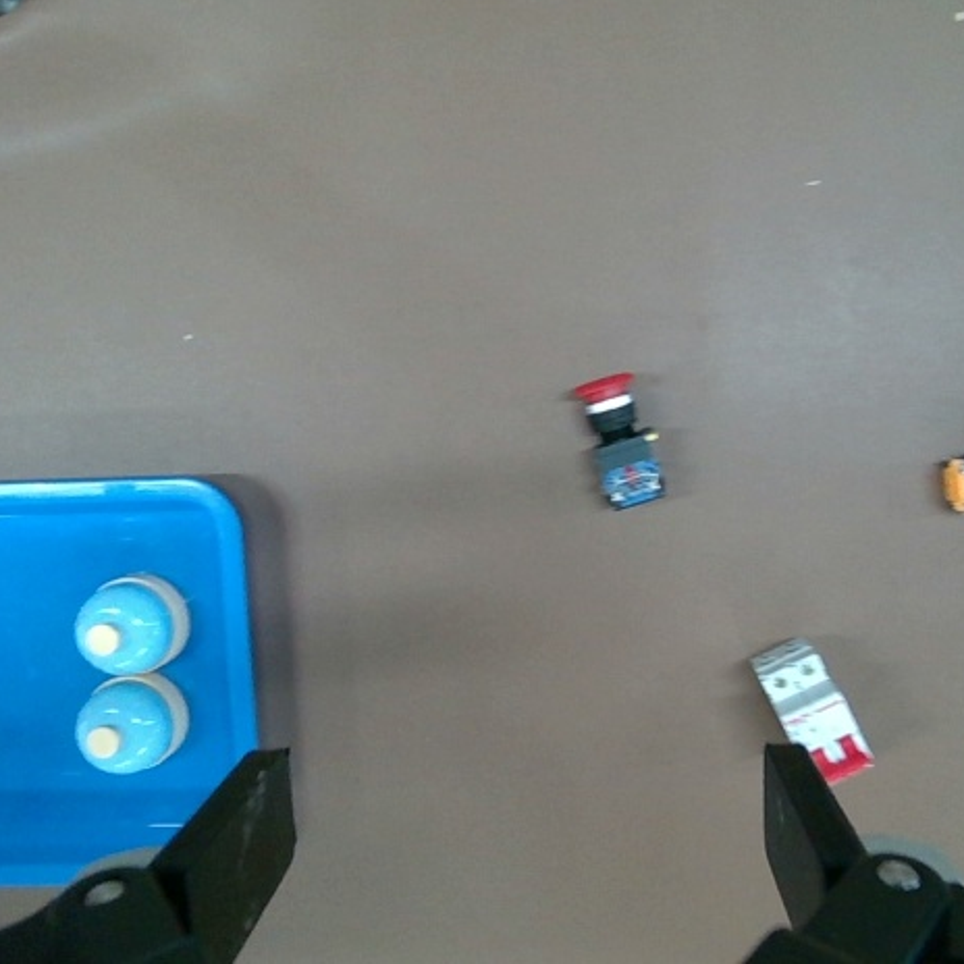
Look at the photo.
Operator: The breaker near (813, 711) is how far from the camera in cm?
Robot: 45.0
Operator: The tray near (34, 512) is how far from the camera in cm?
Robot: 52.6
Operator: How long is the breaker near (813, 711), measured along its longest visible side in cm?
Robot: 8.4
Operator: Give me the width of the breaker near (813, 711), please. Measure in cm.
Robot: 3.7
